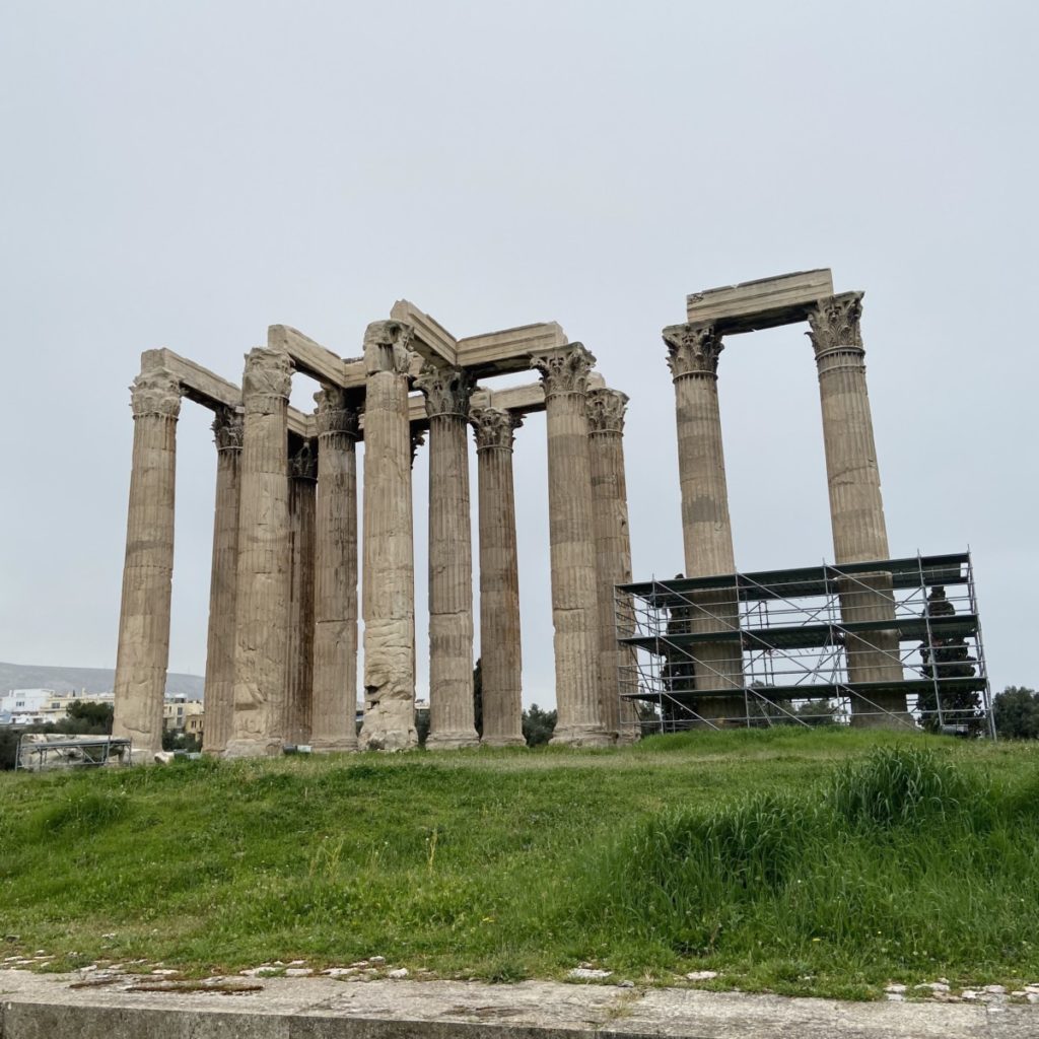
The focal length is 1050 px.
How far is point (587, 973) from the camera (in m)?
7.38
